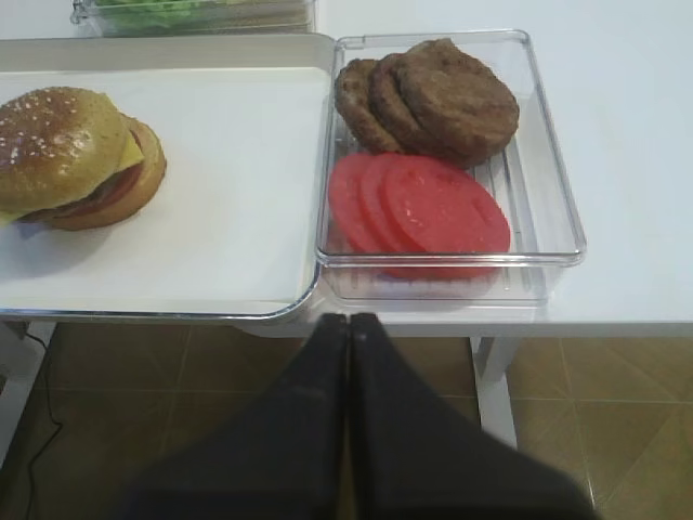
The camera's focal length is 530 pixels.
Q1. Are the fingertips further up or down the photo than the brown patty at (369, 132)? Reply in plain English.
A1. In the photo, the fingertips appear further down.

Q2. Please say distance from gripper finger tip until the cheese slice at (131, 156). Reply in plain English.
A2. Close to 265 mm.

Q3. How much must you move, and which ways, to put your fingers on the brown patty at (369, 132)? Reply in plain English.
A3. Approximately 14 mm to the right, 18 mm up and 226 mm forward.

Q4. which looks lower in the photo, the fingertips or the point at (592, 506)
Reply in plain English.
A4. In the photo, the point at (592, 506) appears lower than the fingertips.

